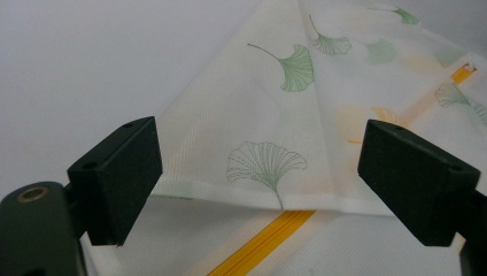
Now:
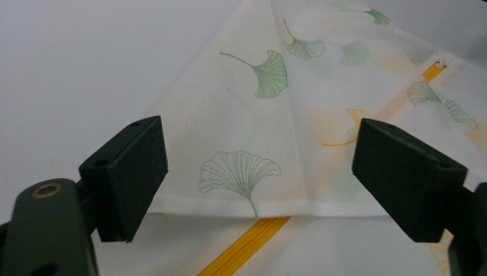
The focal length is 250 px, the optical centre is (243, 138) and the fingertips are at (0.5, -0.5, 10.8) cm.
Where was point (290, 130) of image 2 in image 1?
[316, 125]
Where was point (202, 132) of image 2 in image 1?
[229, 122]
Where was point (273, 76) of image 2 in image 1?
[300, 70]
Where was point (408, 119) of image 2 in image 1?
[434, 120]
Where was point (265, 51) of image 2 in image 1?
[292, 44]
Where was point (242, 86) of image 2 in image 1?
[269, 79]
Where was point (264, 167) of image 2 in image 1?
[290, 160]
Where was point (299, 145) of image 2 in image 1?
[325, 140]
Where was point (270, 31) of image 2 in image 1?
[296, 25]
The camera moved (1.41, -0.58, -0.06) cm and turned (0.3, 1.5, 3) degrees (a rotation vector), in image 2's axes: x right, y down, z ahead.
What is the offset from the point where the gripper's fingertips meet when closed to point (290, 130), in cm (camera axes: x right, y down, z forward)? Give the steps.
In image 1: (316, 125)
Lens distortion: small
With the camera's turn undone = (316, 125) rotated by (-0.3, -1.5, -3) degrees = (308, 123)
Shift in x = 308 - 290 = 18 px
Pixels from centre = 308 - 243 = 65 px
Depth = (focal length * move right - pixels from centre * move ahead) / shift = (250 * 1.41 - 65 * (-0.06)) / 18 = (352.5 - (-3.9)) / 18 = 356.4 / 18 = 19.8 cm
Right of the camera = (x - centre x) * depth / focal length = (290 - 243) * 19.8 / 250 = 3.7 cm
Down from the camera = (y - centre y) * depth / focal length = (130 - 138) * 19.8 / 250 = -0.6 cm
Offset = (right, down, depth) - fingertips = (3.7, -0.6, 19.8) - (0.5, -0.5, 10.8) = (3.2, -0.1, 9.0) cm
Would closing now pinch that exact spot? no
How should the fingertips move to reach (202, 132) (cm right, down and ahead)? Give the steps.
In image 1: (229, 122)
Lens distortion: small
With the camera's turn undone = (229, 122) rotated by (-0.3, -1.5, -3) degrees = (222, 124)
Shift in x = 222 - 202 = 20 px
Pixels from centre = 222 - 243 = -21 px
Depth = (focal length * move right - pixels from centre * move ahead) / shift = (250 * 1.41 - (-21) * (-0.06)) / 20 = (352.5 - 1.26) / 20 = 351.24 / 20 = 17.6 cm
Right of the camera = (x - centre x) * depth / focal length = (202 - 243) * 17.6 / 250 = -2.9 cm
Down from the camera = (y - centre y) * depth / focal length = (132 - 138) * 17.6 / 250 = -0.4 cm
Offset = (right, down, depth) - fingertips = (-2.9, -0.4, 17.6) - (0.5, -0.5, 10.8) = (-3.4, 0.1, 6.8) cm
Would closing now pinch that exact spot? no
